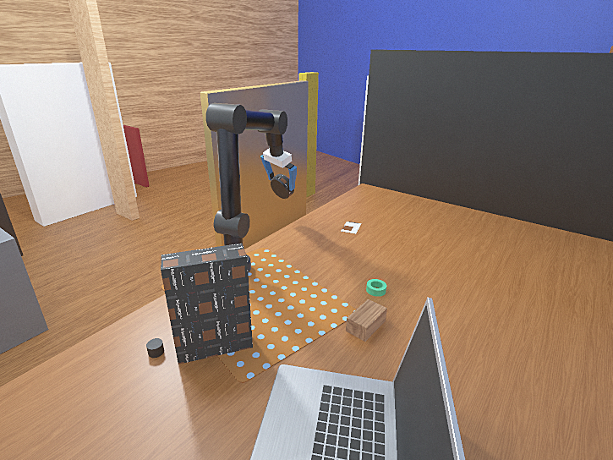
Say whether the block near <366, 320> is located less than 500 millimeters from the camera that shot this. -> no
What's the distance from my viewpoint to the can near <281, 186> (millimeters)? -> roughly 1240 millimeters
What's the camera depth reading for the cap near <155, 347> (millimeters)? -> roughly 755 millimeters
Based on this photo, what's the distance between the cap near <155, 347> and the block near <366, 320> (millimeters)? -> roughly 449 millimeters
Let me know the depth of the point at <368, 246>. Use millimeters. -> roughly 1199 millimeters
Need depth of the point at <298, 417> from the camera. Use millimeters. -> roughly 637 millimeters
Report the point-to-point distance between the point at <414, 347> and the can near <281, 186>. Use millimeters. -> roughly 757 millimeters
